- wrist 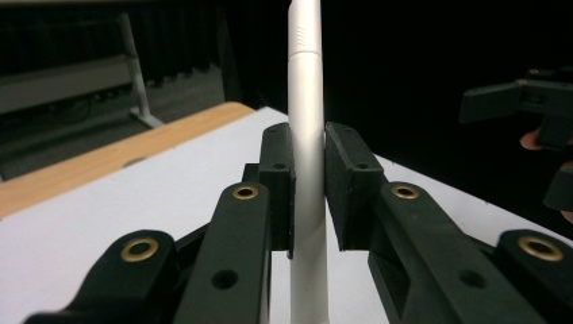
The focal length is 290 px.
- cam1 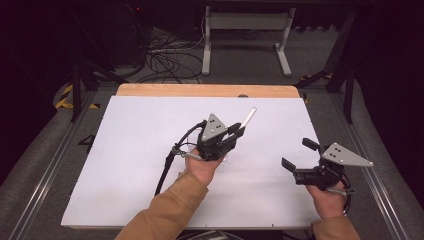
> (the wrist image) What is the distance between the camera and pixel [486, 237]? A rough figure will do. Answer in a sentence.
The depth is 32 centimetres.
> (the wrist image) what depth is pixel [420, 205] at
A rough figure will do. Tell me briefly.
Approximately 6 centimetres.
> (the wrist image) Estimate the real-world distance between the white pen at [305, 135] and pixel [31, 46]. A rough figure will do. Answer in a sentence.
My estimate is 205 centimetres.
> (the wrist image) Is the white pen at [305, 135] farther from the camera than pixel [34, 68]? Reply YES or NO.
NO
